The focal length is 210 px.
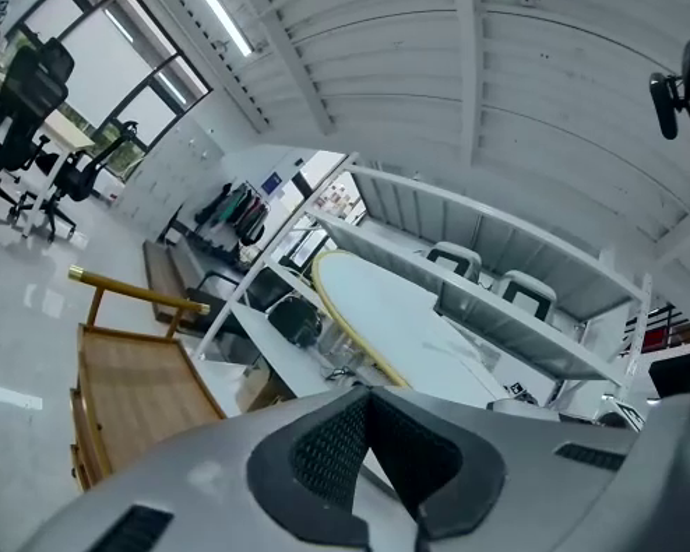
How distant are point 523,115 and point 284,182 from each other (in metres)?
4.406

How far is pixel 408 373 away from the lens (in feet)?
0.488

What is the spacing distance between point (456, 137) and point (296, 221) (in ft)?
5.414

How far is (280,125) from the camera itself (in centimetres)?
323.6

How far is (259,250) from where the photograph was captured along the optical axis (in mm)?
4875

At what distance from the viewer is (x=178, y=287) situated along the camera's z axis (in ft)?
6.537

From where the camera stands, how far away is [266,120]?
3391 mm

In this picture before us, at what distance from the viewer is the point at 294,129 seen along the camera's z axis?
310.7cm

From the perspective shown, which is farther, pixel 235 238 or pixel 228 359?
pixel 235 238

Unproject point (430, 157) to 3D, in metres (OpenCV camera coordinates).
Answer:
(0.827, -1.191, 1.848)

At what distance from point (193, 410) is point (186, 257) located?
10.517 ft

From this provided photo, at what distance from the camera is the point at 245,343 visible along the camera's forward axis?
1839 millimetres

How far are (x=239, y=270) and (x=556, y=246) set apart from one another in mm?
4523

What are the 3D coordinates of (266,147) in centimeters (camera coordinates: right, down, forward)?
(-158.6, -253.1, 376.2)

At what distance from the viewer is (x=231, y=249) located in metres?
4.158

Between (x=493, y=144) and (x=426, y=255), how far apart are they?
53.04 inches

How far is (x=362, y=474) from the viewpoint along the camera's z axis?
108.5cm

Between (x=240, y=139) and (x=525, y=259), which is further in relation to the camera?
(x=240, y=139)

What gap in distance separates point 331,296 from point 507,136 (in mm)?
2054

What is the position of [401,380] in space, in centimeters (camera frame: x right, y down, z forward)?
(4.2, 7.9, 14.5)

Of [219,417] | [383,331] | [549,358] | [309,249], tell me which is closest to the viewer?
[383,331]

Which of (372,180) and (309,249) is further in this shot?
(309,249)

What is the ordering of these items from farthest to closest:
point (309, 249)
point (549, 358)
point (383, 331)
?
point (309, 249) > point (549, 358) > point (383, 331)
